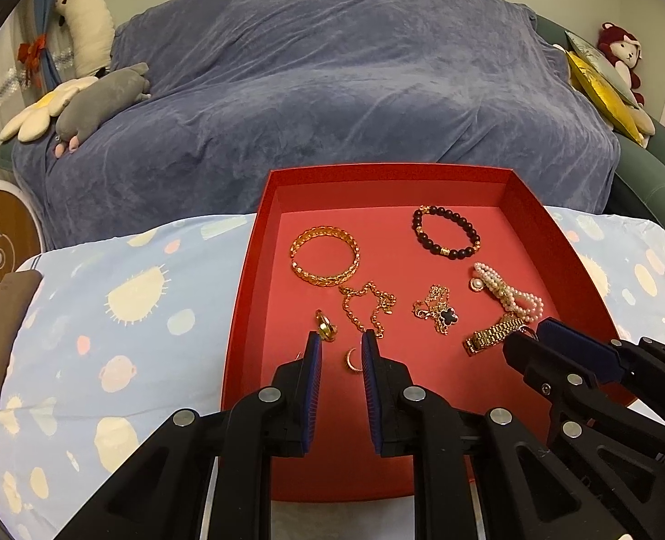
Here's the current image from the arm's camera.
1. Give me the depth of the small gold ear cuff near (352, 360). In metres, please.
about 0.174 meters
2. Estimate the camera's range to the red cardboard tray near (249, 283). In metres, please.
about 0.170 meters
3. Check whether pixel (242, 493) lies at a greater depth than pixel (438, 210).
no
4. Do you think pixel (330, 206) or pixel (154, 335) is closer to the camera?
pixel (154, 335)
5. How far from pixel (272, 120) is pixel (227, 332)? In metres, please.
about 0.547 meters
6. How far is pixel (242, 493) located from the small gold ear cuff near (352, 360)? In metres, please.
about 0.136 meters
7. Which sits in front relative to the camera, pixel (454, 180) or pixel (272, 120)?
pixel (454, 180)
